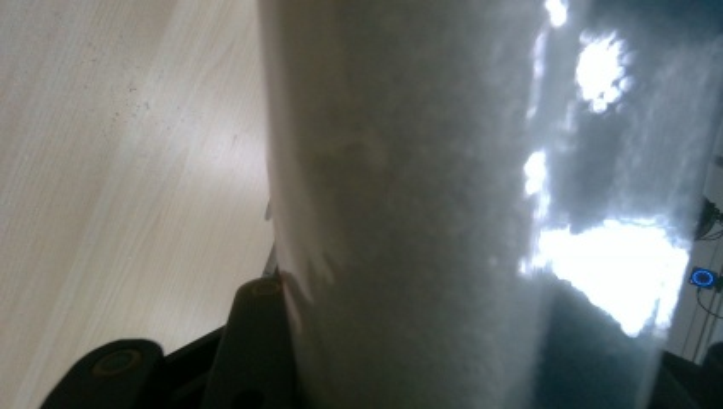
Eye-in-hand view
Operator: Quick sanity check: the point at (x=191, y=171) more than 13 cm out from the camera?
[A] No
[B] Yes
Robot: B
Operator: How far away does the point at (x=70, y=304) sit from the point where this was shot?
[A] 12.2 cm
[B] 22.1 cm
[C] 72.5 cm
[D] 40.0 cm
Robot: B
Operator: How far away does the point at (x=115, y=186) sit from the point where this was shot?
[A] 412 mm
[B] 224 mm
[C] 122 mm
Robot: B
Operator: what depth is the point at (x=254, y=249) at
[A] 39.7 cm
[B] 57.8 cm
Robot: B
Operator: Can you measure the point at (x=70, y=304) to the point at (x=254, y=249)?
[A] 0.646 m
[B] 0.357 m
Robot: B
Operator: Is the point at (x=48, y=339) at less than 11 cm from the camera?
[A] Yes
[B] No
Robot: B
